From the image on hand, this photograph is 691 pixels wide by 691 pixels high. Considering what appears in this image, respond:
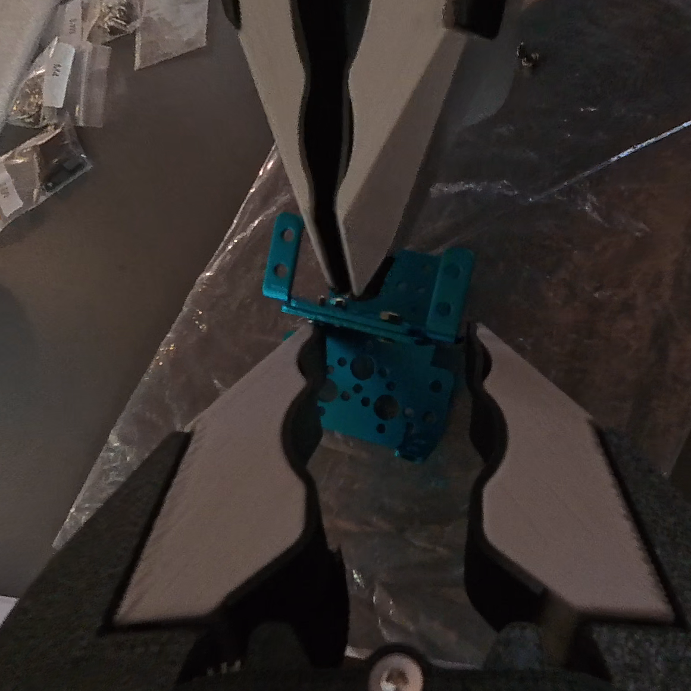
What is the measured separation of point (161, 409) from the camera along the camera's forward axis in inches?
7.36

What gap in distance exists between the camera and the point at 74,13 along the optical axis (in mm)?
274

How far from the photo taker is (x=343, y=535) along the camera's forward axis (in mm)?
149

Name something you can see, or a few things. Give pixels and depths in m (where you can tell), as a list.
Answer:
- small screw (337, 302): 0.142 m
- blue metal bracket assembly (375, 382): 0.144 m
- clear plastic bag (635, 203)

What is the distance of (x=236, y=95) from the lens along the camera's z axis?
8.72 inches

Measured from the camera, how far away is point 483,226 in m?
0.163

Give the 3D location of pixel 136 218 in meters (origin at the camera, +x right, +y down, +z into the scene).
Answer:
(-0.086, -0.053, 0.221)

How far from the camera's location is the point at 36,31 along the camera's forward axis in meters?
0.279

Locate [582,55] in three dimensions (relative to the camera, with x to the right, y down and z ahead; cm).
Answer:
(8.6, -10.3, 16.8)

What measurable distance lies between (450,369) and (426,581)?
2.53 inches

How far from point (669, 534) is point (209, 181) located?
8.01 inches

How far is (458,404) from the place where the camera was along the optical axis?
148 millimetres

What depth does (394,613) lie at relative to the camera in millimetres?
137

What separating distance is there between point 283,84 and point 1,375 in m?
0.182
